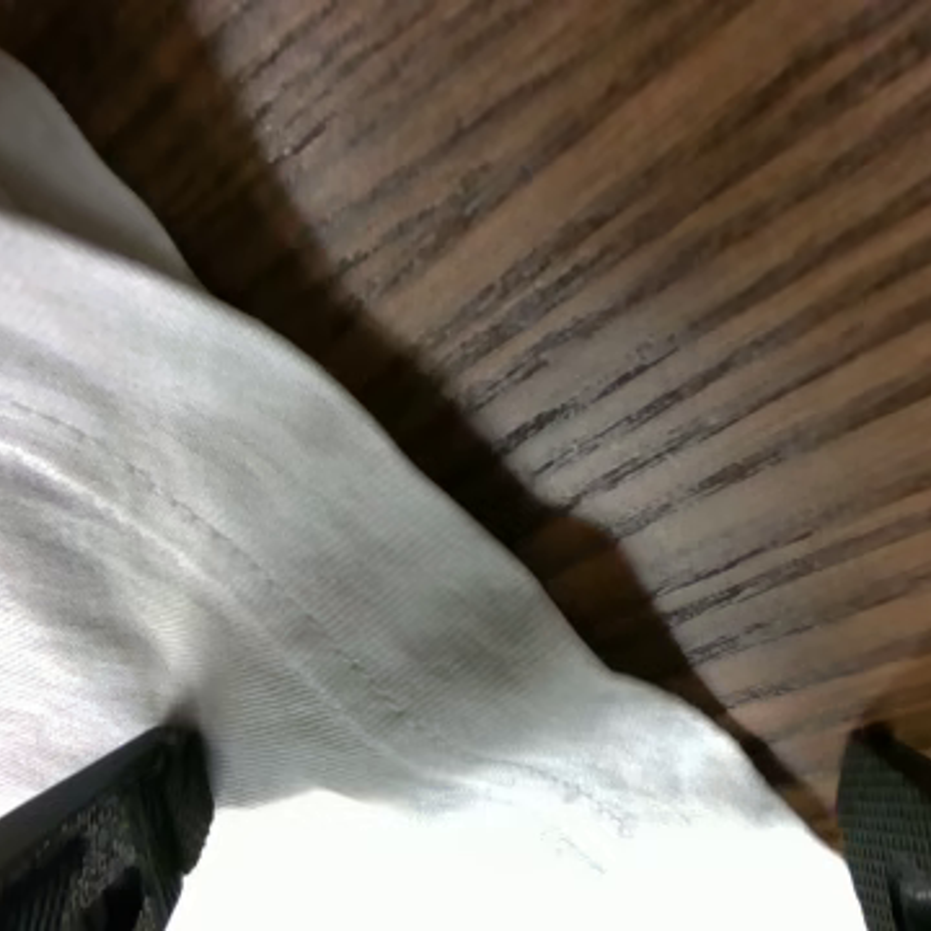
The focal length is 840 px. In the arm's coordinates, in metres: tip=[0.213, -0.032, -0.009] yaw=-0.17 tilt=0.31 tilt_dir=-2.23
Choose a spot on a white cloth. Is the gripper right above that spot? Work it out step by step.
White cloth: at (76, 528)
Spot straight below the gripper: (523, 770)
Error right in the image ≈ -0.042 m
Error up in the image ≈ 0.033 m
Image right, in the arm's axes = (cos(yaw), sin(yaw)) = (cos(-0.17), sin(-0.17)) = (0.986, -0.169)
Image up, in the arm's axes = (-sin(yaw), cos(yaw)) = (0.169, 0.986)
Move = error right * image right + error up * image up = -0.042 * (0.986, -0.169) + 0.033 * (0.169, 0.986) = (-0.036, 0.040) m
Goal = tip + move = (0.213, -0.032) + (-0.036, 0.040) = (0.177, 0.008) m
Length of the move = sqrt((-0.036)^2 + 0.040^2) = 0.054 m
Lined up (within 0.02 m)? 0.054 >= 0.02, so no
